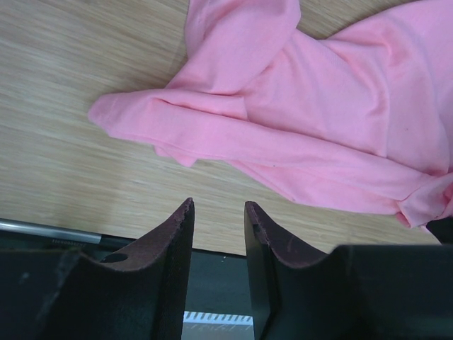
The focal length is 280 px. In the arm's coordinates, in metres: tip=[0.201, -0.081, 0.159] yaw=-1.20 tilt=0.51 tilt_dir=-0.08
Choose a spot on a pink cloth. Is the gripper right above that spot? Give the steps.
Pink cloth: pixel (338, 122)
Going straight down, the gripper lands at: (191, 139)
Error right in the picture ~ 0.174 m
Error up in the picture ~ 0.000 m
Picture right, in the arm's axes = (cos(yaw), sin(yaw)) = (cos(-1.20), sin(-1.20)) = (0.362, -0.932)
Picture up, in the arm's axes = (-sin(yaw), cos(yaw)) = (0.932, 0.362)
Move = error right * picture right + error up * picture up = 0.174 * (0.362, -0.932) + 0.000 * (0.932, 0.362) = (0.063, -0.162) m
Goal = tip + move = (0.201, -0.081) + (0.063, -0.162) = (0.264, -0.243) m
Distance to move = sqrt(0.063**2 + (-0.162)**2) = 0.174 m
Lined up (within 0.02 m)? 0.174 >= 0.02, so no
